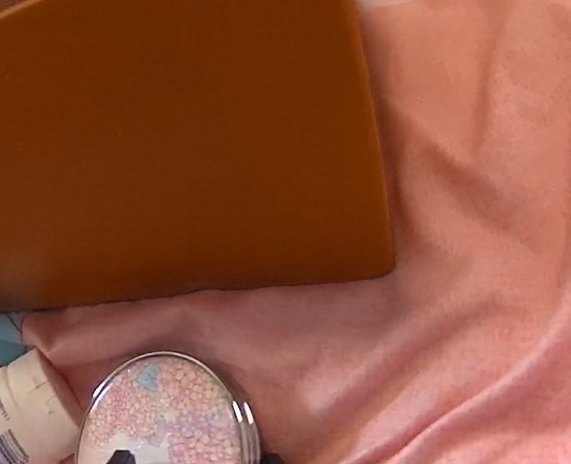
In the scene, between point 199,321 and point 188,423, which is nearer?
point 188,423

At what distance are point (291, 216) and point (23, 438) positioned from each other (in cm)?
12.0

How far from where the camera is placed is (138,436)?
0.465 ft

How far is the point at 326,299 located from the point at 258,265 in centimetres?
2.4

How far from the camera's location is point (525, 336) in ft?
0.438

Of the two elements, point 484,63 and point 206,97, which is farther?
point 484,63

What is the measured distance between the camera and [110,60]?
4.28 inches

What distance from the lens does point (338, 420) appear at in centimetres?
13.9

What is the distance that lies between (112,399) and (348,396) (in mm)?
72

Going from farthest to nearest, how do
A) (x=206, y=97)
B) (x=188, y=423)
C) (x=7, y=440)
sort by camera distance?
1. (x=7, y=440)
2. (x=188, y=423)
3. (x=206, y=97)

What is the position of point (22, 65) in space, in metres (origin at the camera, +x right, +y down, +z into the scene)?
(-0.056, -0.040, 0.107)

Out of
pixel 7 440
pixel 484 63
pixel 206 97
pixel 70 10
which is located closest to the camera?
pixel 70 10

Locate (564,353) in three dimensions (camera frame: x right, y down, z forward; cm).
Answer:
(7.4, 2.7, 12.5)

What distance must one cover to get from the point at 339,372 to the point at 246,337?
32mm

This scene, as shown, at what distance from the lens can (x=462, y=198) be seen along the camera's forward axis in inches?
6.73

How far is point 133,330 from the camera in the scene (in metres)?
0.174

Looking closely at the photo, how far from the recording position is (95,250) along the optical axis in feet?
0.537

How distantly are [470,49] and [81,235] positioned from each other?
16.4cm

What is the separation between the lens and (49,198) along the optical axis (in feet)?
0.470

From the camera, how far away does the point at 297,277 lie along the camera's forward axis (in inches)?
6.73

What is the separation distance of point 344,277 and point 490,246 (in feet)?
0.155

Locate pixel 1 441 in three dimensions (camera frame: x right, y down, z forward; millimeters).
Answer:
(-100, 72, 162)
